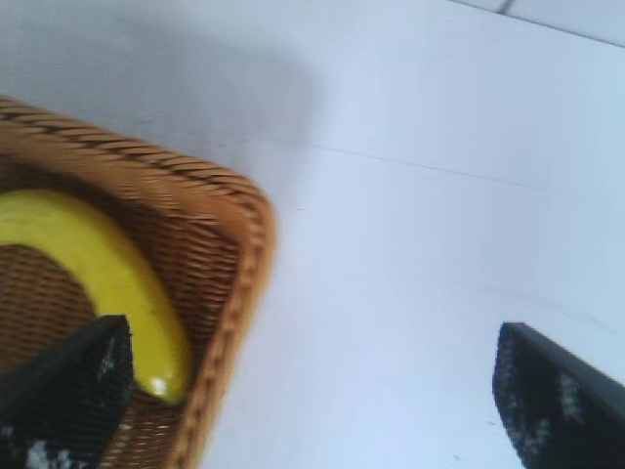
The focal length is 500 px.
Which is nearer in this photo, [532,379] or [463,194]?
[532,379]

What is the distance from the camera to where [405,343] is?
32.2cm

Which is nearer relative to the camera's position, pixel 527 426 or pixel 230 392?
pixel 527 426

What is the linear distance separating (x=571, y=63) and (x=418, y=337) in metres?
0.204

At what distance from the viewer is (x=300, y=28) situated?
1.111 ft

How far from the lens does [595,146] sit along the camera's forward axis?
0.325m

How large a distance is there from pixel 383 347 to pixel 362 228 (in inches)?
3.07

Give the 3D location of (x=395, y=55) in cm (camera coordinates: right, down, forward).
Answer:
(5.3, -11.2, 33.5)

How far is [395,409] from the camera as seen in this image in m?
0.320

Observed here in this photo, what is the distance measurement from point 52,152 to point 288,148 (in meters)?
0.139

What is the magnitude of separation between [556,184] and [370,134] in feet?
0.404

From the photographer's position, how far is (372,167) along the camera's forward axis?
0.330m

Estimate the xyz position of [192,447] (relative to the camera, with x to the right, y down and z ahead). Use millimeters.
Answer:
(-59, 107, 243)

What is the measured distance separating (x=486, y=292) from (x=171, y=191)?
0.205 metres

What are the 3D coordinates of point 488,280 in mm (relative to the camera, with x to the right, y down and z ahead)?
(111, 37, 323)

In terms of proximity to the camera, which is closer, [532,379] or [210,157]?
[532,379]

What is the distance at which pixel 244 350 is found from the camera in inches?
12.86

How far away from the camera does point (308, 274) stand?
0.328 m

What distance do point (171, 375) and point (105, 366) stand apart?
0.202 metres

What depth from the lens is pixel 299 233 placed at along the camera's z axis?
0.330m

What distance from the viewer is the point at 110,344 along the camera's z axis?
0.353 feet
